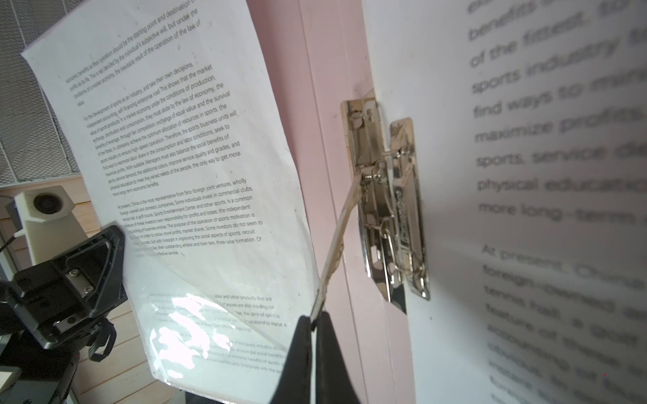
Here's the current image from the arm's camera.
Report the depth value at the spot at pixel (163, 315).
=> 8.3in
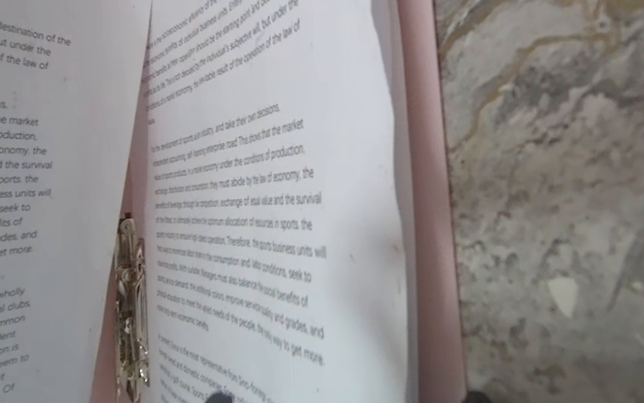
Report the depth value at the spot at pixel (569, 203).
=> 3.1in
